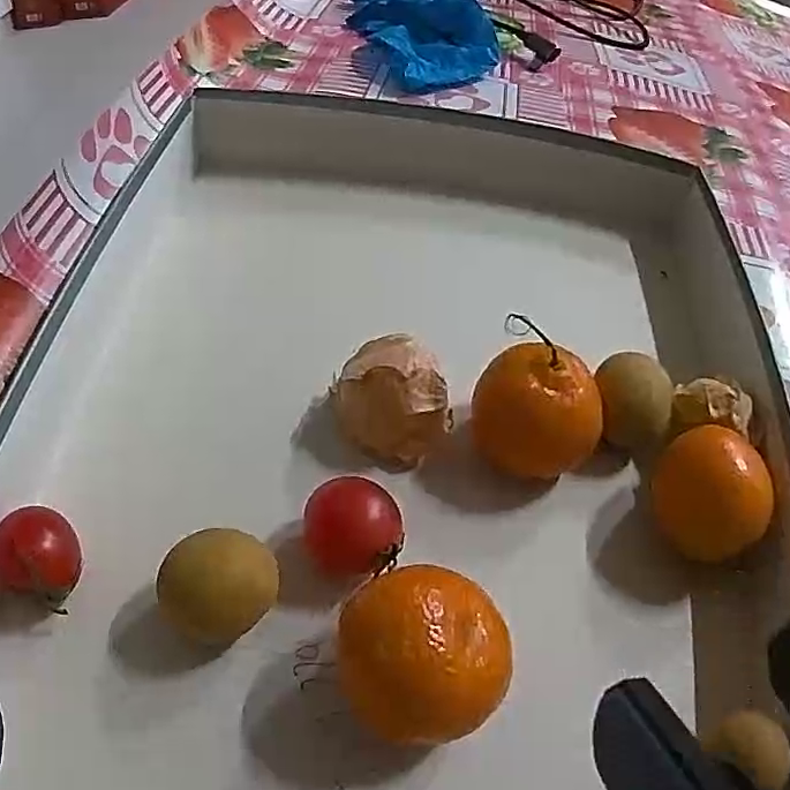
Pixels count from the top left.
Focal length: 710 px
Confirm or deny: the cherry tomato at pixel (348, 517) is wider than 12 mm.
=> Yep
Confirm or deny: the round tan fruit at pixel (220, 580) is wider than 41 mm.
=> Nope
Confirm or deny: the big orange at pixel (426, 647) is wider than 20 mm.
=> Yep
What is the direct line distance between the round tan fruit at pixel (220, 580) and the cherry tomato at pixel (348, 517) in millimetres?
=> Around 32 mm
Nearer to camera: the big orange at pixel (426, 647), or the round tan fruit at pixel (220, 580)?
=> The big orange
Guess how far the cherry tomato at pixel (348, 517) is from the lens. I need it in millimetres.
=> Around 160 mm
